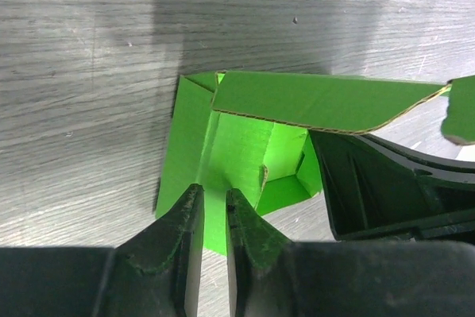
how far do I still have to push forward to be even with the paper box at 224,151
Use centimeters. 0.8 cm
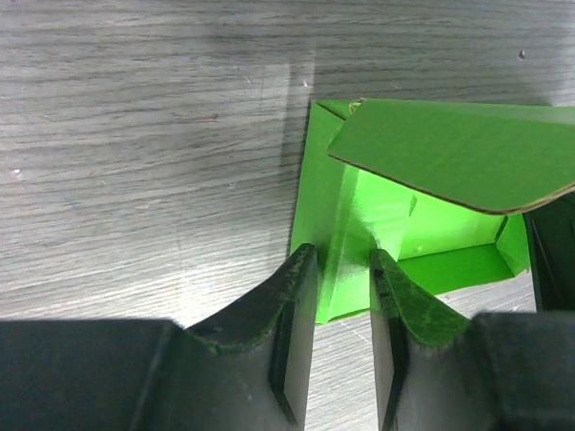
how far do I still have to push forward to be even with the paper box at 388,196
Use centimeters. 0.9 cm
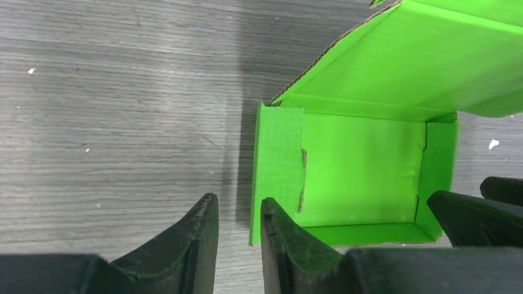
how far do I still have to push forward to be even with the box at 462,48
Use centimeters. 3.2 cm
